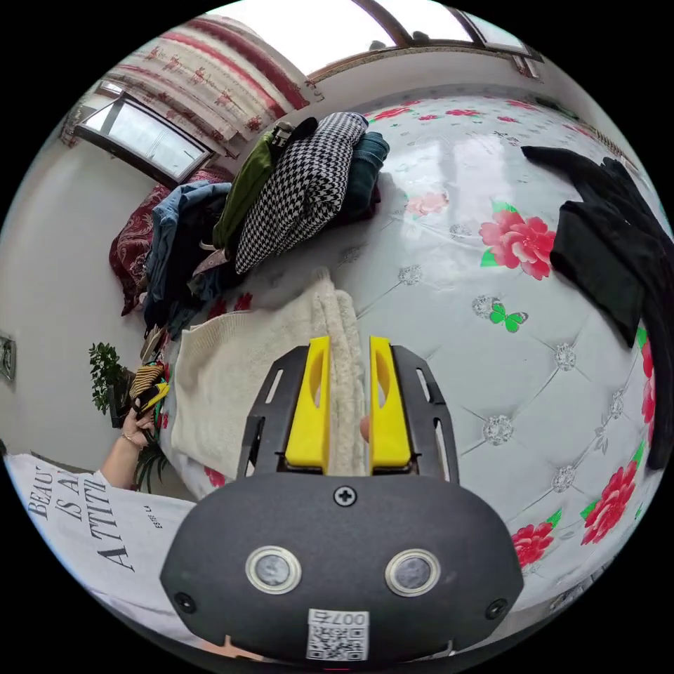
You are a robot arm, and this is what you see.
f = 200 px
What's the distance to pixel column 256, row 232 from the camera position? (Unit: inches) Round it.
12 in.
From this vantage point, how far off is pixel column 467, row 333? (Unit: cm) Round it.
21 cm.
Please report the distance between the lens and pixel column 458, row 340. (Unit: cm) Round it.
21 cm.
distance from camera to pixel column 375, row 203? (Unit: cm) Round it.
34 cm.
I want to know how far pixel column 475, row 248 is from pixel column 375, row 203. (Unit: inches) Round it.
9 in.
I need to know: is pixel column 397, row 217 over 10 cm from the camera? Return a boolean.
True
